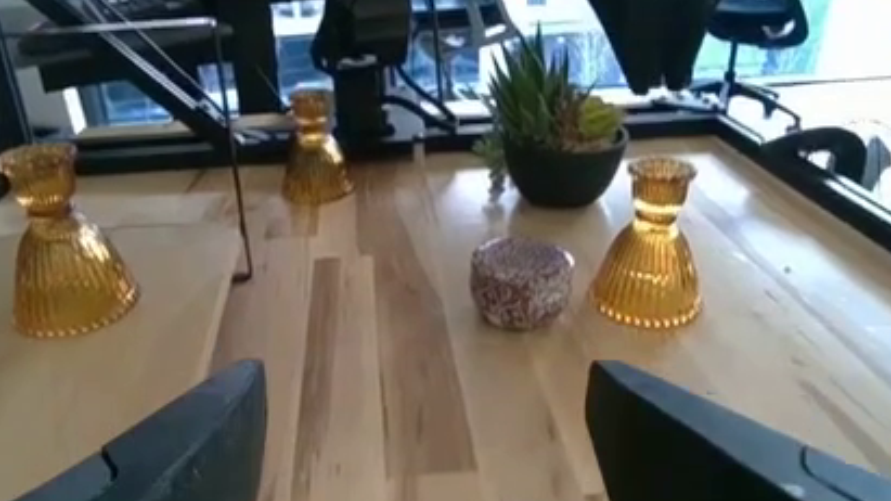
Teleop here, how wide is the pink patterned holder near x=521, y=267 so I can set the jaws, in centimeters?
approximately 6.0 centimeters
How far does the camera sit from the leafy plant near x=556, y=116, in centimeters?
approximately 55.5 centimeters
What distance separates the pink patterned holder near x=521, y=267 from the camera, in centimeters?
approximately 42.6 centimeters
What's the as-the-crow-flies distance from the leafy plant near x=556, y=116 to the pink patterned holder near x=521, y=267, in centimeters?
approximately 18.4 centimeters
